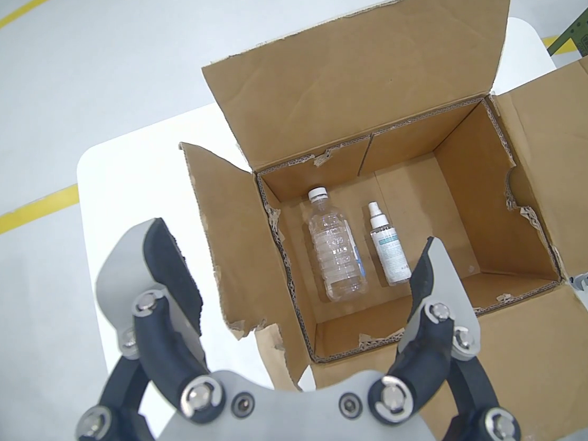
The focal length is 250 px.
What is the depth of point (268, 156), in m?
0.300
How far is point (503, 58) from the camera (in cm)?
46.0
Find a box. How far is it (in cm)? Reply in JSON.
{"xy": [372, 66], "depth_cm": 24.6}
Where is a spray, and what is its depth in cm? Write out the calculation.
Pixel: (386, 241)
Edges: (372, 201), (401, 282)
Span in the image = sqrt((401 - 372)^2 + (282 - 201)^2) = 86 px
True span: about 13.7 cm
Distance = focal length * true span / span in the image = 250 * 13.7 / 86 = 39.8 cm
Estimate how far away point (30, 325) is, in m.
1.119
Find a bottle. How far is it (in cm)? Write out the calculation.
Pixel: (337, 253)
Edges: (313, 189), (351, 299)
Span in the image = sqrt((351 - 313)^2 + (299 - 189)^2) = 116 px
True span: about 18.6 cm
Distance = focal length * true span / span in the image = 250 * 18.6 / 116 = 40.1 cm
